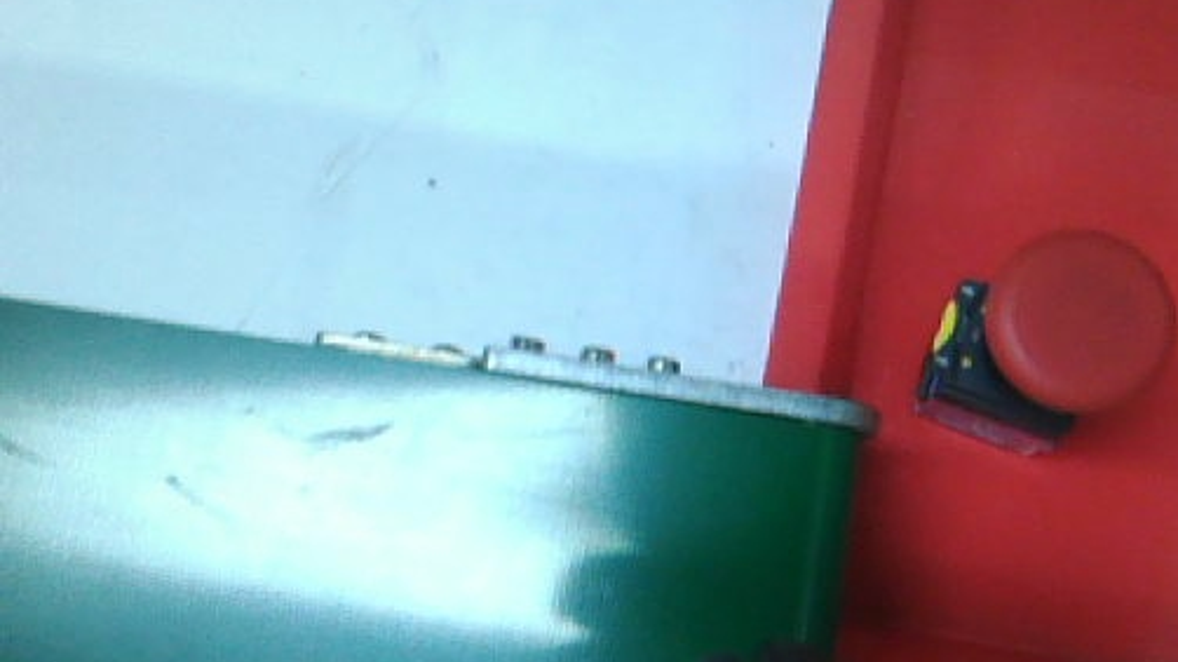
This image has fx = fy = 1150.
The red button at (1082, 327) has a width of 3.7 cm.
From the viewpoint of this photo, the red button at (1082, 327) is 22.7 cm away.
